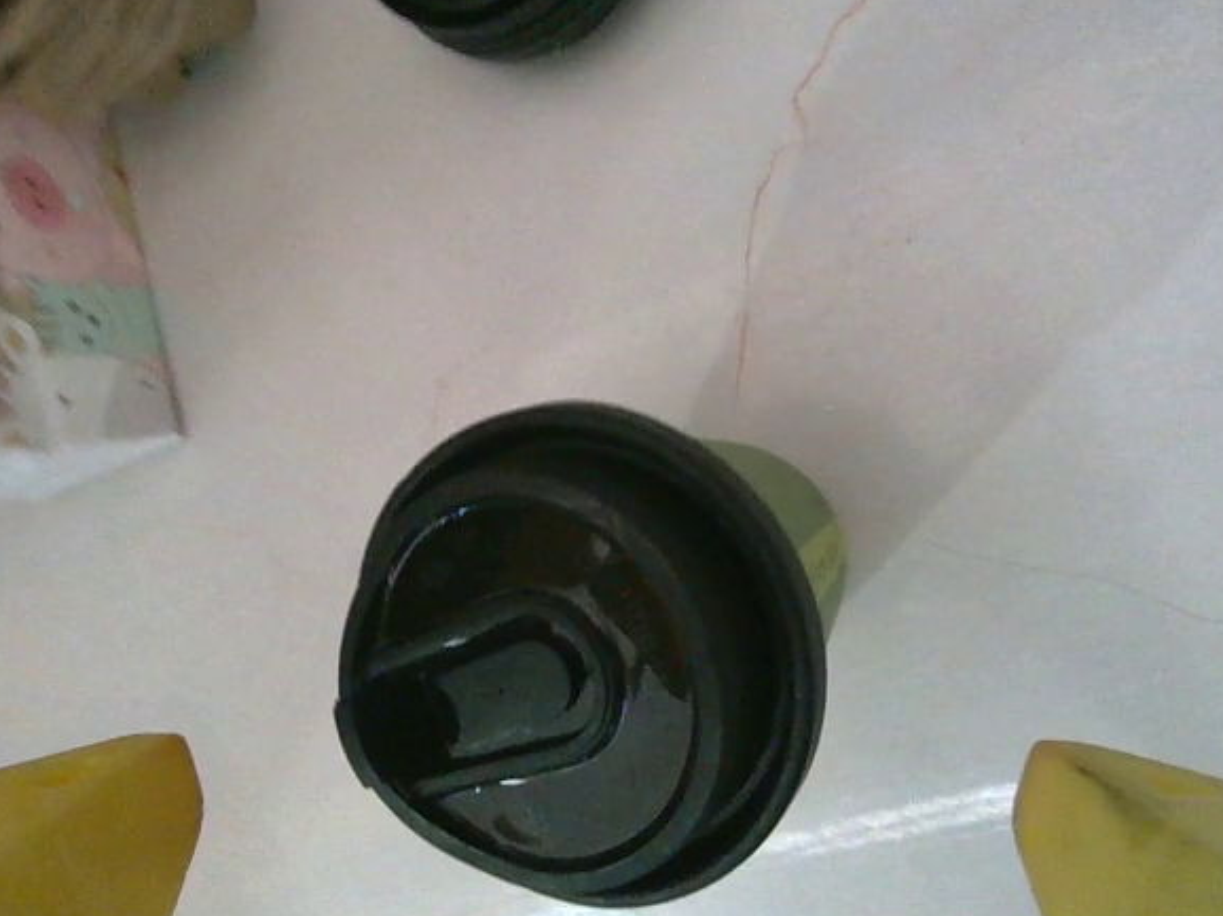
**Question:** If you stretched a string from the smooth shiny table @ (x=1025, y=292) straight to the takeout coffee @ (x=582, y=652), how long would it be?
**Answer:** roughly 150 mm

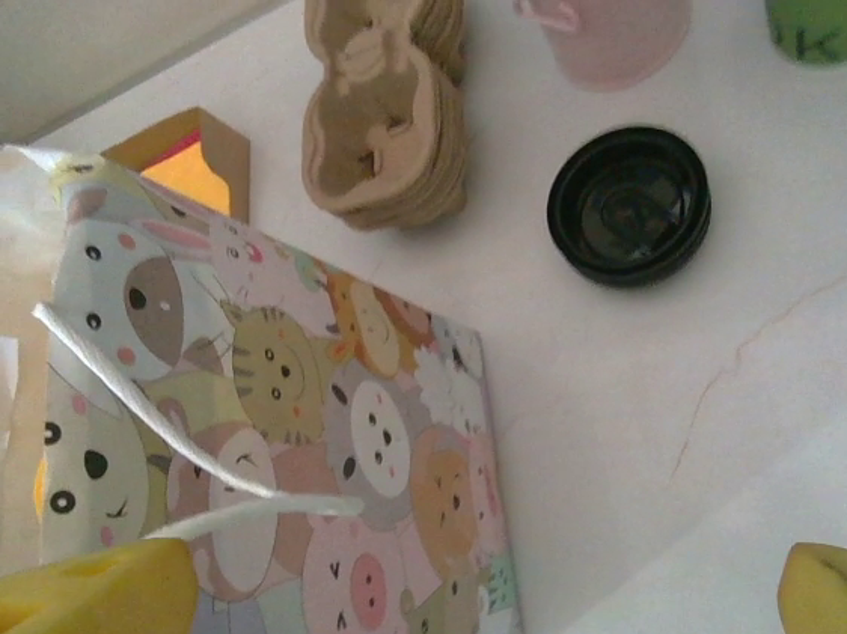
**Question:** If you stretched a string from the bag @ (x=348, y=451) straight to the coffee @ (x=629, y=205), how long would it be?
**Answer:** roughly 219 mm

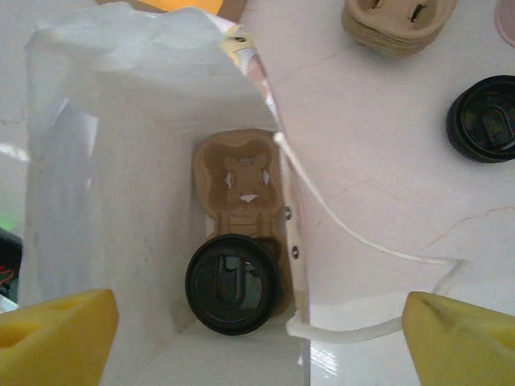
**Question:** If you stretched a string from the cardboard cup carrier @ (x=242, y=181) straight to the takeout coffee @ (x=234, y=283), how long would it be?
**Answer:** roughly 158 mm

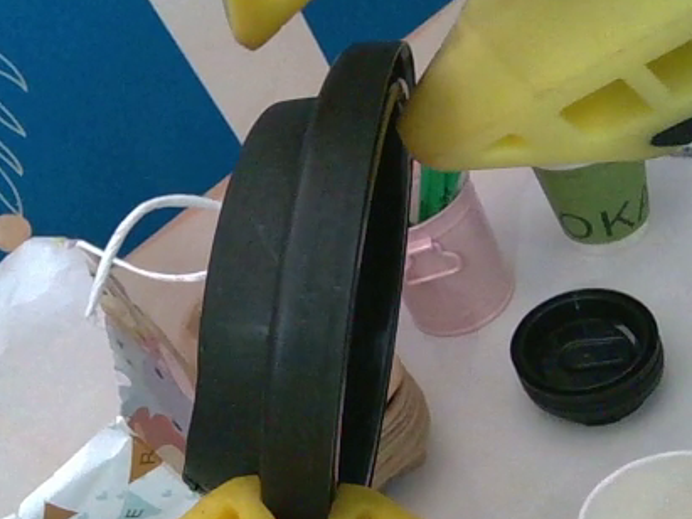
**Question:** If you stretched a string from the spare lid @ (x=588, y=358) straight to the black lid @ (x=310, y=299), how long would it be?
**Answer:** roughly 407 mm

